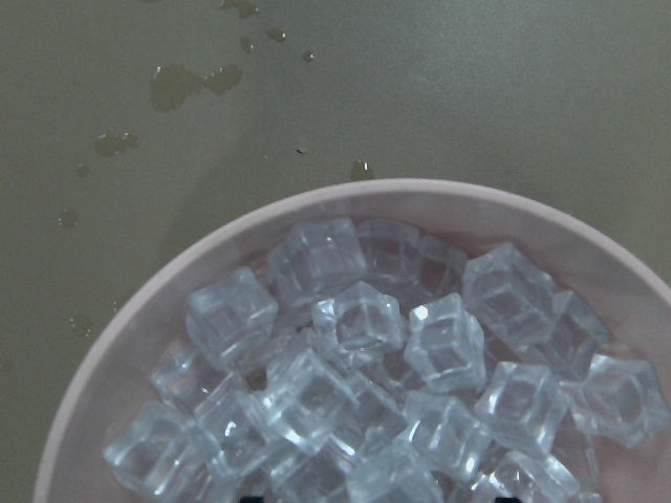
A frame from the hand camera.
Query: From point (502, 39), how far is the ice seen at (355, 314)? Measure in millimetres. Digits only.
Result: 152
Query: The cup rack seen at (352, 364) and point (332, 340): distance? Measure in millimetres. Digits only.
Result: cup rack not visible
Query: Can you estimate how far point (477, 282) is from point (333, 292)? Measure in millimetres. Digits only.
Result: 48
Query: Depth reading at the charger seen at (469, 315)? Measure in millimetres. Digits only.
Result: not found
